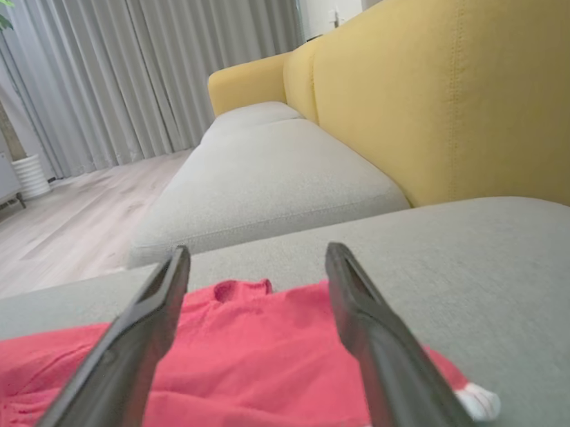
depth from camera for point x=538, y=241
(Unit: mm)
346 millimetres
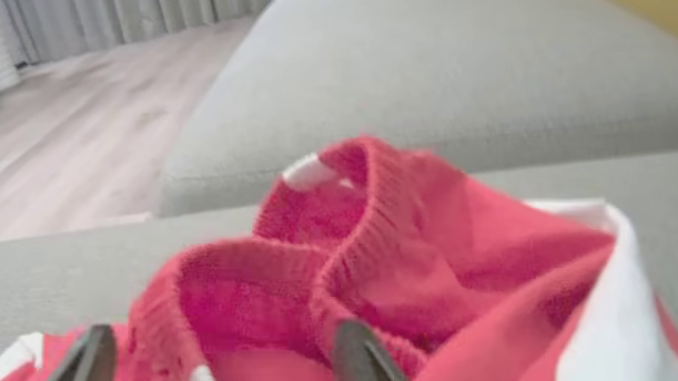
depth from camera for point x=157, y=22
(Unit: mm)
3536 millimetres
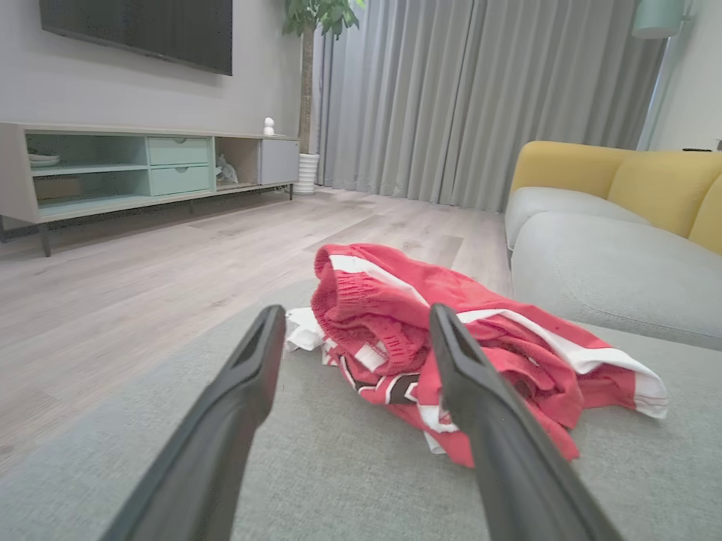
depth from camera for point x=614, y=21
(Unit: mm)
2923 millimetres
